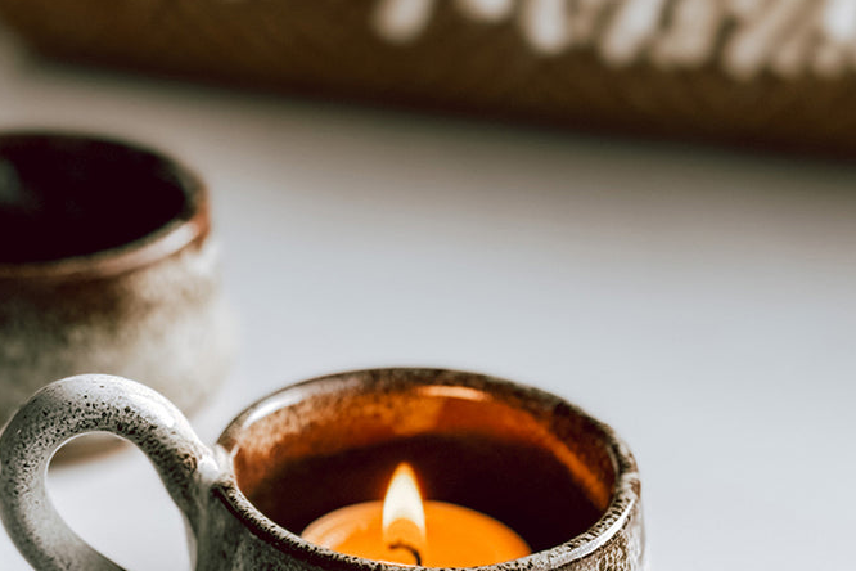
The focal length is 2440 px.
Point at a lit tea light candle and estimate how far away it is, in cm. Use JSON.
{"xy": [415, 530], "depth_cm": 42.3}
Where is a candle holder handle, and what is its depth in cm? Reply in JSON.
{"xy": [46, 520], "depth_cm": 41.5}
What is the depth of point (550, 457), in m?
0.43
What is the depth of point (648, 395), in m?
0.54
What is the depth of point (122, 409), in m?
0.40
